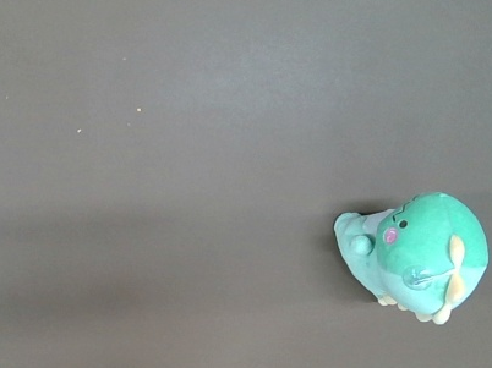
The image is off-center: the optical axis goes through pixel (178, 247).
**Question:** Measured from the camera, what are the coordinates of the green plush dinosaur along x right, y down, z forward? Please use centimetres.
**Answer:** 23.3, 0.7, 45.3

